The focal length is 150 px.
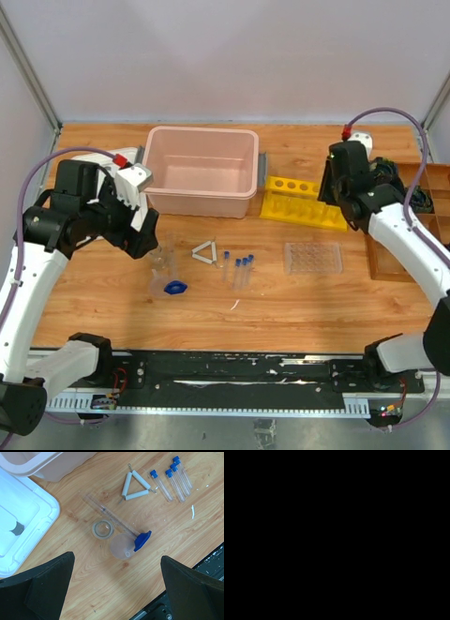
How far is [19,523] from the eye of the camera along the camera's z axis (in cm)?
34.9

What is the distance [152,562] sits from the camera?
367mm

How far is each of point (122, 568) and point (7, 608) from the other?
31.5 cm

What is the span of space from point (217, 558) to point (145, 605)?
0.22 m

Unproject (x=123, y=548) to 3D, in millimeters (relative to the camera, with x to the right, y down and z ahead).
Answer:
(28, 29, 363)

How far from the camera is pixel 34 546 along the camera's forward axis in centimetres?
35.0

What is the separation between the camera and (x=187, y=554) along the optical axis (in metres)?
0.37

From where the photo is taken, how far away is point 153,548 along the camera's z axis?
0.36 m

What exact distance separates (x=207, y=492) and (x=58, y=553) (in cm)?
39.0

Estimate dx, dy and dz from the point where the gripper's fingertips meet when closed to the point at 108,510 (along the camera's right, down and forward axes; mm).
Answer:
(-12, -79, 206)

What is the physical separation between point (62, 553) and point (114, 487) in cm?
19.6

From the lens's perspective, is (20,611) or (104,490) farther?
(104,490)

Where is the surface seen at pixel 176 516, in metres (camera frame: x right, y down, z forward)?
(0.156, -0.047, 0.361)

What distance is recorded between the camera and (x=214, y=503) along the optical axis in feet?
1.18

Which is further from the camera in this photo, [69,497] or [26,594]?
[69,497]

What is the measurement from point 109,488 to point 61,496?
11.1cm

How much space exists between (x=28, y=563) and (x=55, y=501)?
0.524 ft

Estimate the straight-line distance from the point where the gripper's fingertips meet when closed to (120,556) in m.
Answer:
0.22

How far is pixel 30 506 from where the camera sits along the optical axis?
34.6 cm

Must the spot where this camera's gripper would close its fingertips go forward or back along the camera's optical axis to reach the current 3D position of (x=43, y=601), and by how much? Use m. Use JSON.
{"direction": "back", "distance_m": 0.058}

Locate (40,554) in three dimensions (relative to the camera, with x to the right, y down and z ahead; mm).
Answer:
(-169, 45, 359)

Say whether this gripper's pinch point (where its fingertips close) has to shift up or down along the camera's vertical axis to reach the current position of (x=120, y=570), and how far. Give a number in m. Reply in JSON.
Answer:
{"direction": "down", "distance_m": 0.063}

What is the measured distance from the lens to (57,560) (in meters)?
0.12

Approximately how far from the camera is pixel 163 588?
0.37 metres
